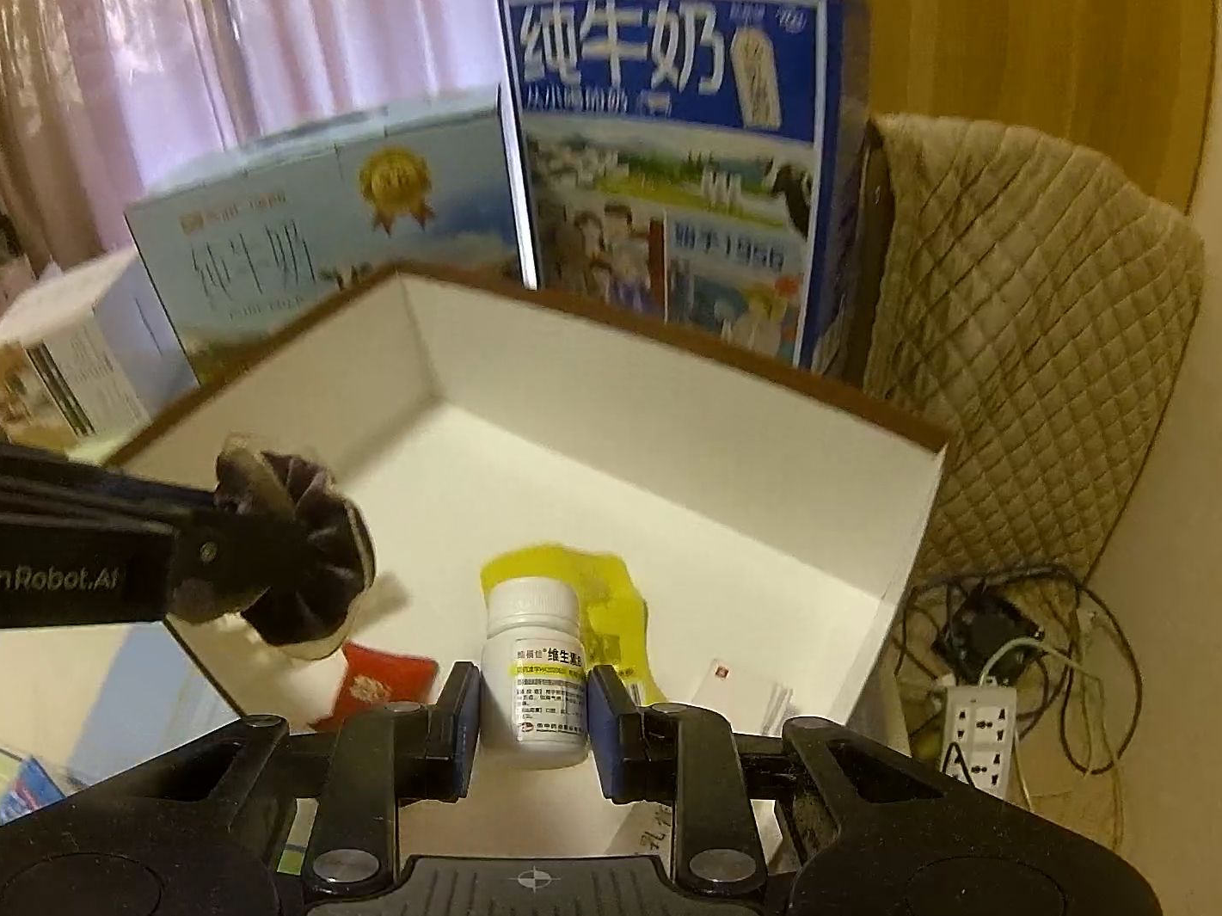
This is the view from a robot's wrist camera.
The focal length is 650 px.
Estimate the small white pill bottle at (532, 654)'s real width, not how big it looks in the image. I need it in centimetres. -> 2.2 cm
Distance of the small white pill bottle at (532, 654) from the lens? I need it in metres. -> 0.137 m
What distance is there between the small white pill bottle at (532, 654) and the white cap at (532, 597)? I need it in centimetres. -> 1.5 cm
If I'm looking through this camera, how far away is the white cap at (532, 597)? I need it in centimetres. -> 14.6 cm
